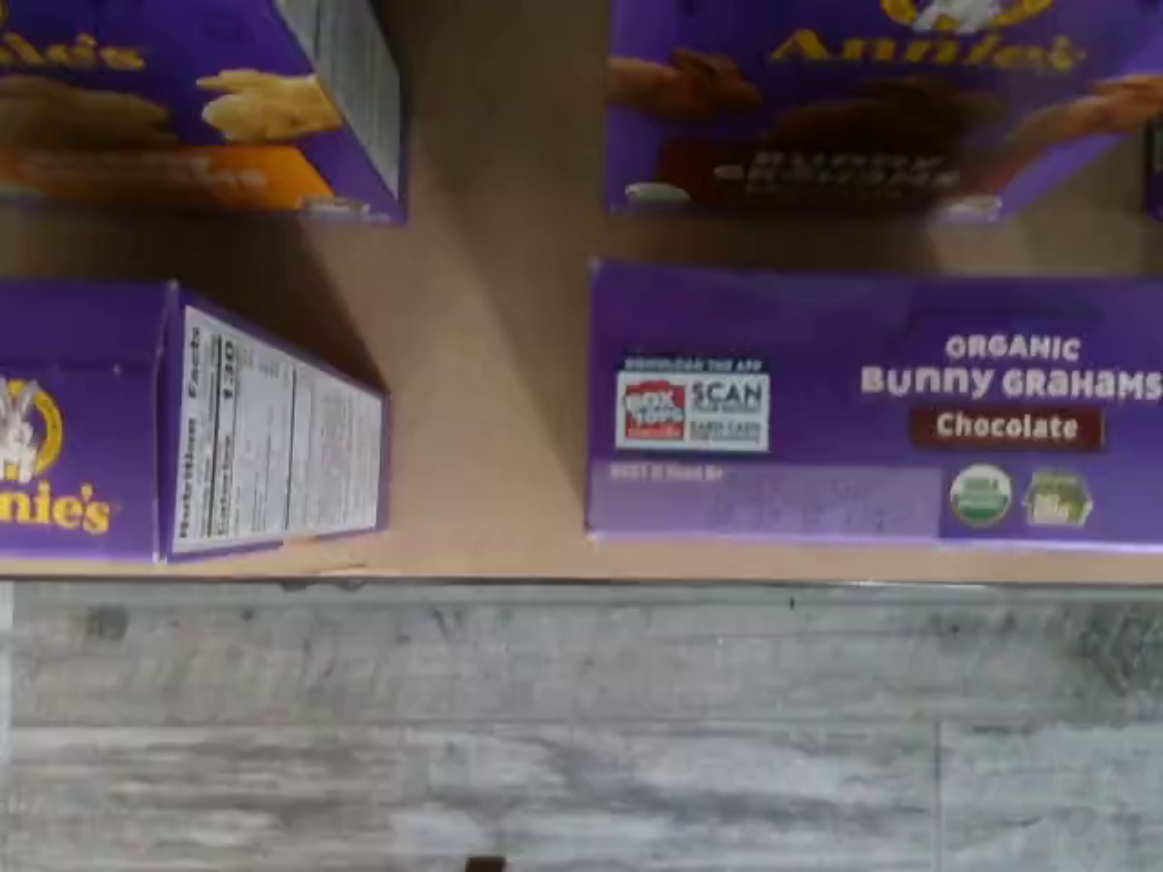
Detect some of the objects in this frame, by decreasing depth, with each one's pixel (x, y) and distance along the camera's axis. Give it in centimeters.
purple snack box: [956, 109]; 27.0 cm
purple snack box: [293, 106]; 26.9 cm
purple snack box: [139, 422]; 17.8 cm
purple snack box: [962, 411]; 17.7 cm

